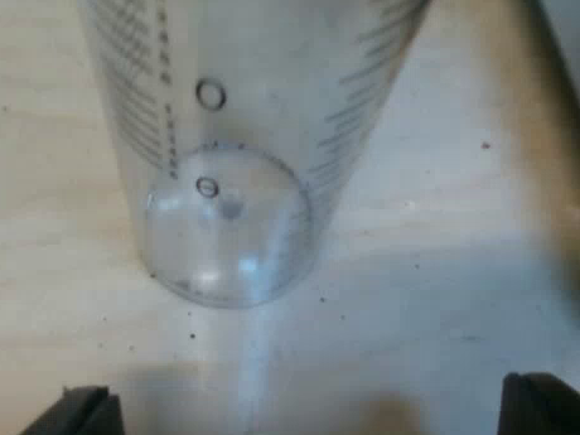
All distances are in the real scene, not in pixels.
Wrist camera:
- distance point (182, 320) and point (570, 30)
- 10.6 centimetres
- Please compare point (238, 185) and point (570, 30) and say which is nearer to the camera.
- Point (238, 185)
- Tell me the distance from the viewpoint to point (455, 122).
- 19.1 centimetres
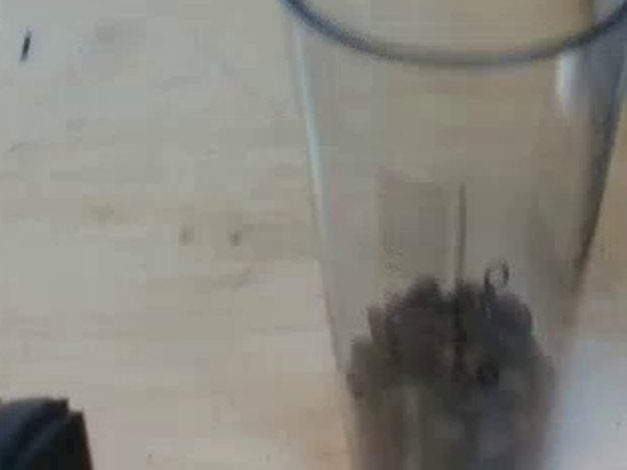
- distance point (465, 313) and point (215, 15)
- 20.1 centimetres
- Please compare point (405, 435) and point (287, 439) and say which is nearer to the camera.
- Point (405, 435)
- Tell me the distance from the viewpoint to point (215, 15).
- 36.3 centimetres
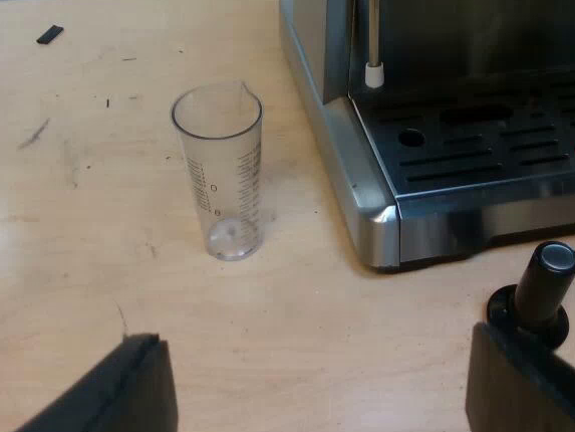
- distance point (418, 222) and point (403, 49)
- 13.5 centimetres
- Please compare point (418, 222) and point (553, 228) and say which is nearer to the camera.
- Point (418, 222)
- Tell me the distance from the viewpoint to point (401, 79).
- 45.7 centimetres
